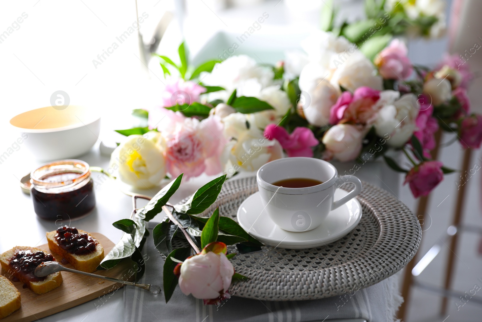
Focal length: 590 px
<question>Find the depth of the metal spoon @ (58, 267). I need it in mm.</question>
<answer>Somewhere near 644 millimeters.</answer>
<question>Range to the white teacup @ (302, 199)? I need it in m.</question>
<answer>It's about 0.675 meters away.</answer>
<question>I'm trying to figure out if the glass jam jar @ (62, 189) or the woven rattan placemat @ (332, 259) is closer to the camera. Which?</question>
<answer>Closer: the woven rattan placemat</answer>
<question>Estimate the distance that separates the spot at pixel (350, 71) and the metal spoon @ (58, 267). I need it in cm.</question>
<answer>54.8 centimeters or so.</answer>
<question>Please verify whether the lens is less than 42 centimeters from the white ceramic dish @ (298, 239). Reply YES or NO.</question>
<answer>NO.</answer>
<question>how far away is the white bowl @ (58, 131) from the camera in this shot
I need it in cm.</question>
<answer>Roughly 90.5 centimeters.</answer>
